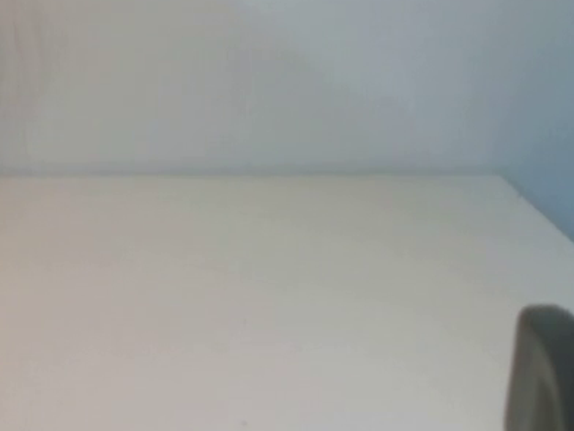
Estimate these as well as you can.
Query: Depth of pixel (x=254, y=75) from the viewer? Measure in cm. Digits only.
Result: 73.2
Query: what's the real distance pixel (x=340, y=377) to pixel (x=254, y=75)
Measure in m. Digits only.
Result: 0.330
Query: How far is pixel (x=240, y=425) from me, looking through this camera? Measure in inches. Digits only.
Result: 17.2
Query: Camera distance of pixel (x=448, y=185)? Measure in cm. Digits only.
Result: 75.8
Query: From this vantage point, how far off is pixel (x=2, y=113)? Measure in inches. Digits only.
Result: 28.3
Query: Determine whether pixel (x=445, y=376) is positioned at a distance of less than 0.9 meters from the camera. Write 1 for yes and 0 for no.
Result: 1
